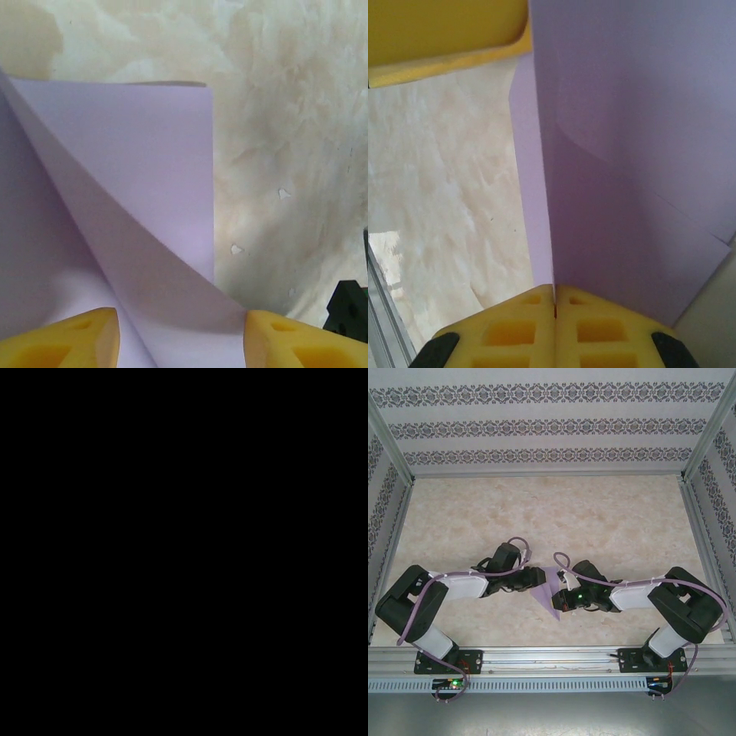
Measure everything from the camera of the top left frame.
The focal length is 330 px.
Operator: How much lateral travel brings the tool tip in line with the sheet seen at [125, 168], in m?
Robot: left: 0.019 m
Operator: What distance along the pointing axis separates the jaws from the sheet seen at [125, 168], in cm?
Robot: 3.6 cm
